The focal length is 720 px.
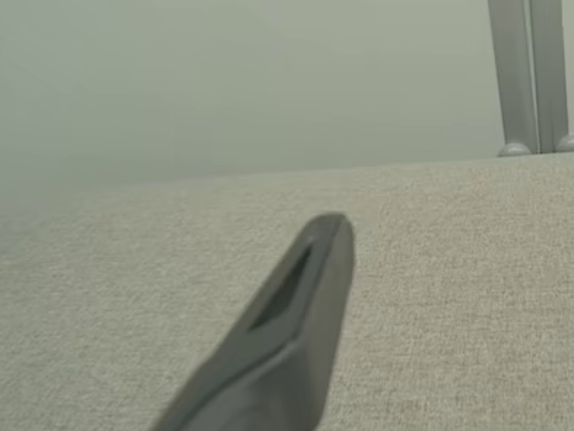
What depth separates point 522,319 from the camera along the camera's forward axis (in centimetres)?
30.7

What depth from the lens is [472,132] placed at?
77.1cm

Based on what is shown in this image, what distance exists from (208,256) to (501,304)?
0.178m

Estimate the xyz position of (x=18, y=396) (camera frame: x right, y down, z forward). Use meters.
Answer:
(-0.115, 0.079, 0.357)

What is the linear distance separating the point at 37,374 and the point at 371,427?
16.9 centimetres

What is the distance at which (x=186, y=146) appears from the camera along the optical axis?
896 millimetres

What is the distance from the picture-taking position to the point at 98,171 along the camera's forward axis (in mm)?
953

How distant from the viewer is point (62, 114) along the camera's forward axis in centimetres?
92.5

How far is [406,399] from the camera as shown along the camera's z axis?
0.937ft

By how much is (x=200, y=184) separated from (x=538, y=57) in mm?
391

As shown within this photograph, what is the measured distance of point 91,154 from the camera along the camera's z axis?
3.098ft

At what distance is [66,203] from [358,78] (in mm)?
349

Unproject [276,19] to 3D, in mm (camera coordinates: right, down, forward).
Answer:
(-10, -208, 779)

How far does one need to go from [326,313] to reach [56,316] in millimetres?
339

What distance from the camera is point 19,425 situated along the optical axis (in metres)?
0.339

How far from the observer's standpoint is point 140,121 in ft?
2.945

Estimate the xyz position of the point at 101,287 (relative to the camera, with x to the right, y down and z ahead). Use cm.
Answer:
(-9.7, 3.8, 42.6)
